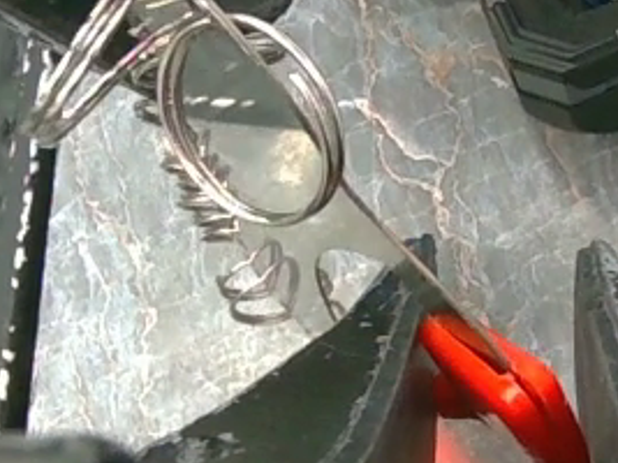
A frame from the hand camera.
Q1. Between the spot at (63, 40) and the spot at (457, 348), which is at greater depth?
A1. the spot at (63, 40)

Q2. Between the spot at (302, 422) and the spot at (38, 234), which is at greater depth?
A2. the spot at (38, 234)

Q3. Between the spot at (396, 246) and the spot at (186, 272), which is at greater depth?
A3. the spot at (186, 272)

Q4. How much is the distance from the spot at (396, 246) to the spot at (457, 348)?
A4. 2.1 cm

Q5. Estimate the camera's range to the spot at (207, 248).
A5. 32.3 cm

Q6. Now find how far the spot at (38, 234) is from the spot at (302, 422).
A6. 27.9 cm

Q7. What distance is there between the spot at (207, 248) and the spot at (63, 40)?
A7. 17.1 cm

